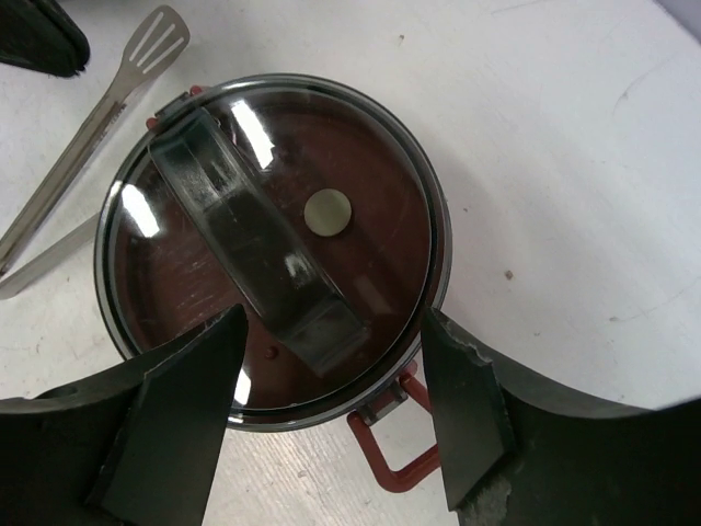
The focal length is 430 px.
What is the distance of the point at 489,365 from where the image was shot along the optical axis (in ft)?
0.309

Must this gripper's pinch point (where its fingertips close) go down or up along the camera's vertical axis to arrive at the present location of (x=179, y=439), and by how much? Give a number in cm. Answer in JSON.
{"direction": "down", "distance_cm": 2.0}

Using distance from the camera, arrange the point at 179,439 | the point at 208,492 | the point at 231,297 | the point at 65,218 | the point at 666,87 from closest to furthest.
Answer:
the point at 179,439
the point at 208,492
the point at 231,297
the point at 666,87
the point at 65,218

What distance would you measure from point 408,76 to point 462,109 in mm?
51

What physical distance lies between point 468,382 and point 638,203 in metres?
0.279

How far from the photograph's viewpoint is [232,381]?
13.4cm

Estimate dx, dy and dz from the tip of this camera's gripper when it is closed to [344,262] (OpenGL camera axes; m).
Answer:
(0.004, 0.019, -0.028)

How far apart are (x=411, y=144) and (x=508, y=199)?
6.68 inches

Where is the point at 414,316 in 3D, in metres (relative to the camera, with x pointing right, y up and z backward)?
(0.023, -0.017, -0.158)

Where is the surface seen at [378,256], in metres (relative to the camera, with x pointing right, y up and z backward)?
(0.011, 0.005, -0.173)

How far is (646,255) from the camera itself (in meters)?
0.292

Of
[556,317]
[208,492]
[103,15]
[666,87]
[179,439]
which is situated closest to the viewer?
[179,439]

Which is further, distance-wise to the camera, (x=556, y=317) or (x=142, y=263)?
(x=556, y=317)

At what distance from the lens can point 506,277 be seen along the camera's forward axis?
0.300 metres

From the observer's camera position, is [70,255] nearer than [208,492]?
No

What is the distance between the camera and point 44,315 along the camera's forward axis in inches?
13.16

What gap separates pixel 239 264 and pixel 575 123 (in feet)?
0.953

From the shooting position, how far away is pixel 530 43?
33.0cm

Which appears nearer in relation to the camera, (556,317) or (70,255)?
(556,317)

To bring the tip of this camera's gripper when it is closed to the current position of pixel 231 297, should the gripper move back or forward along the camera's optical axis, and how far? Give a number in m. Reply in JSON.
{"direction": "forward", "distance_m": 0.020}

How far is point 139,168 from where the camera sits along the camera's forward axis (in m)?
0.177

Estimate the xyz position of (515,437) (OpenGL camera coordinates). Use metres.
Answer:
(0.027, -0.027, -0.069)

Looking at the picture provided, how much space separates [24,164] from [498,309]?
404mm

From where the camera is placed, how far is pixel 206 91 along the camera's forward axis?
0.180 meters

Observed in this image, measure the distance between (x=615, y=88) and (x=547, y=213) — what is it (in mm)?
111

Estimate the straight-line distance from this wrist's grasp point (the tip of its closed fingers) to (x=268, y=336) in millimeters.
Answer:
35

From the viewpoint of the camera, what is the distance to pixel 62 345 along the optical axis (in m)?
0.328
